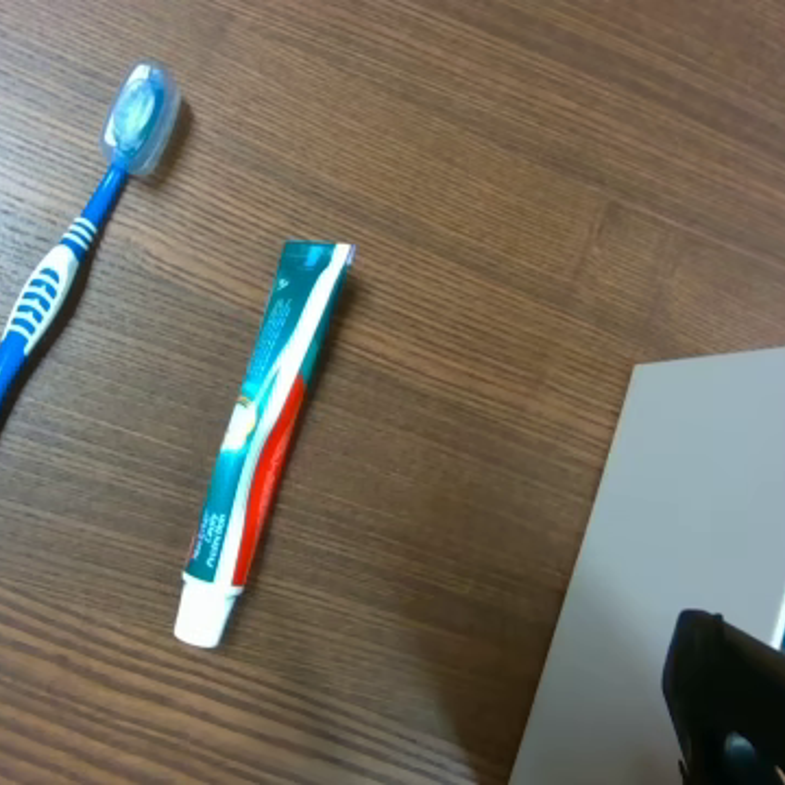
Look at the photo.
Q1. With x counting up from the image's left edge, would assigning the toothbrush at [138, 129]'s x to the toothpaste at [317, 262] by mistake give an x that is too large or too small?
A1. too small

Q2. If this image loads line by line from the top down, which of the toothpaste at [317, 262] or the toothbrush at [138, 129] appears on screen first?
A2. the toothbrush

Q3. If this photo were flipped vertically, which side of the toothpaste at [317, 262] would the toothbrush at [138, 129] appear on, left or right?
A3. left

